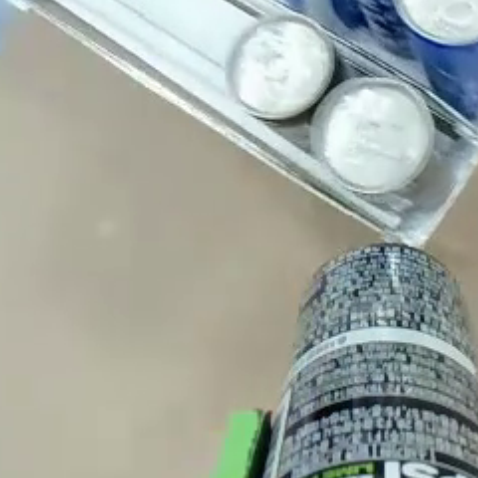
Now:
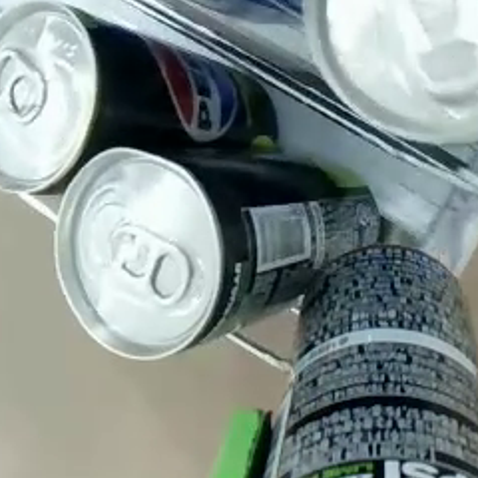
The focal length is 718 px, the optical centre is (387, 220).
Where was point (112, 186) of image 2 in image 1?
[285, 68]
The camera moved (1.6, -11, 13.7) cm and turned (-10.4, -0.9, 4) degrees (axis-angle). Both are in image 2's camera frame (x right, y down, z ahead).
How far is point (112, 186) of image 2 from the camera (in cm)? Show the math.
In image 1: (285, 68)
Lens distortion: too large to triangulate
Estimated depth ≈ 15.4 cm
